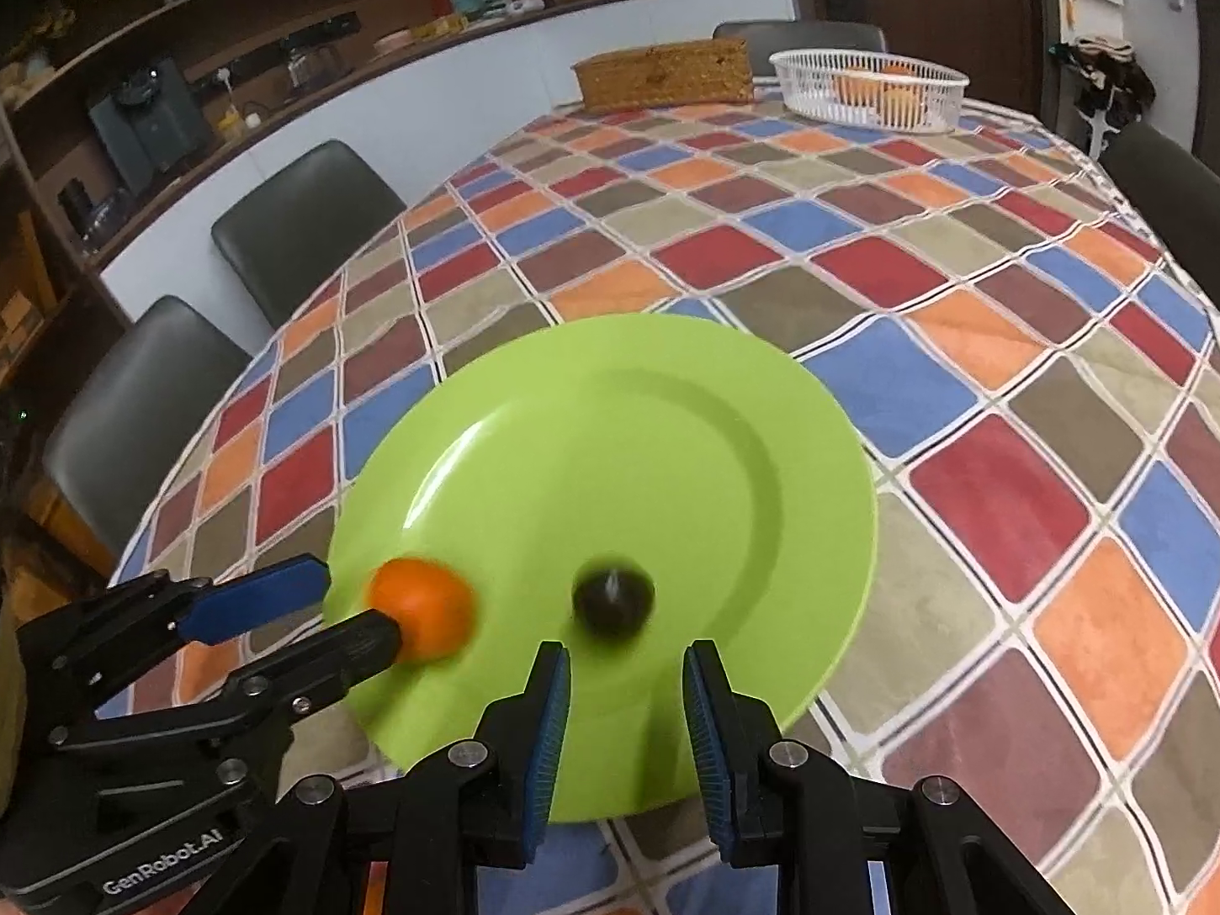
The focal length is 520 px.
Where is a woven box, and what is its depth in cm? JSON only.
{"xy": [660, 76], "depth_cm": 53.9}
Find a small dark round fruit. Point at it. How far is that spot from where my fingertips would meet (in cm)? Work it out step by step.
Where the fingertips would meet: pixel (630, 659), depth ≈ 12.9 cm
Small dark round fruit: pixel (614, 598), depth ≈ 15.1 cm
Forward = object depth - fingertip depth = 15.1 - 12.9 = 2.2 cm
Right of the fingertips ≈ -0.4 cm
Down from the fingertips ≈ -1.3 cm
Straight-line distance = √(forward² + right² + down²) = √(2.2² + (-0.4)² + (-1.3)²) = 2.6 cm
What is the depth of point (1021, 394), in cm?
19.1
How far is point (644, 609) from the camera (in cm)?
15.9
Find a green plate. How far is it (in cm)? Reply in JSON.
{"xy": [702, 409], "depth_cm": 21.3}
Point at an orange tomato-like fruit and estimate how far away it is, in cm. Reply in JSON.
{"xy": [425, 606], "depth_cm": 16.0}
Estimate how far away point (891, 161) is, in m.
0.359
